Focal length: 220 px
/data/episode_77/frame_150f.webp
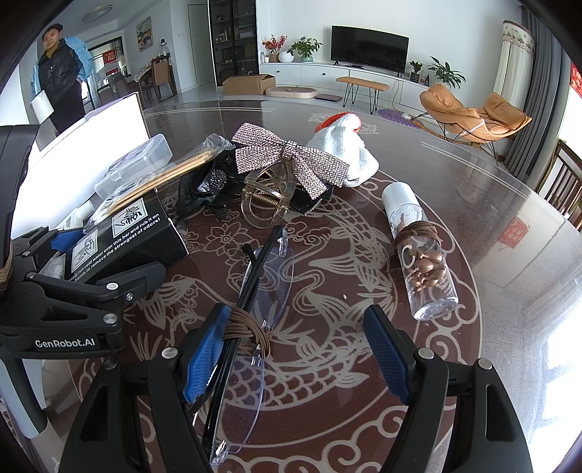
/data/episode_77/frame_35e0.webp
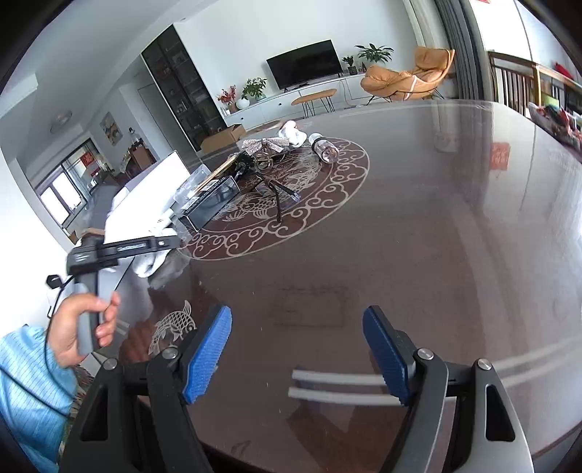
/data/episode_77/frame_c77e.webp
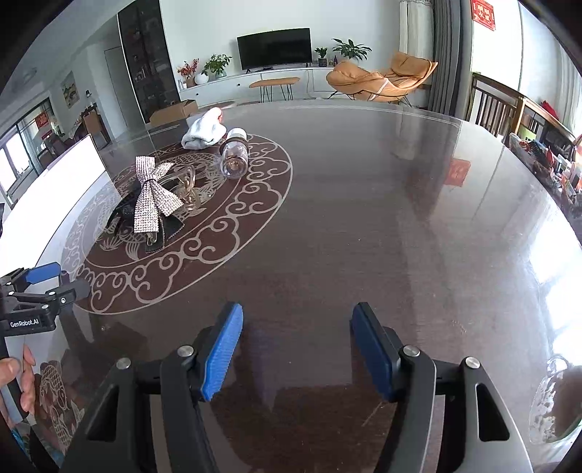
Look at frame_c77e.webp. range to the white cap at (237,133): 270 mm
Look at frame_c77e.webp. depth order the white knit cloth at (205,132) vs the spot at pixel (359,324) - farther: the white knit cloth at (205,132)
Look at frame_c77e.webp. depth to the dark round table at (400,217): 180 mm
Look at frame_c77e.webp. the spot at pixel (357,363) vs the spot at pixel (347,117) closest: the spot at pixel (357,363)
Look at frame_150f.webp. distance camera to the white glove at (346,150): 146 mm
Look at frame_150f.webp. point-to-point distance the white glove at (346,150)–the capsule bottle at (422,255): 89 mm
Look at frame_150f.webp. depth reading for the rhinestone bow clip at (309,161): 129 mm
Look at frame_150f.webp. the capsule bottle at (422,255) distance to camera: 111 mm
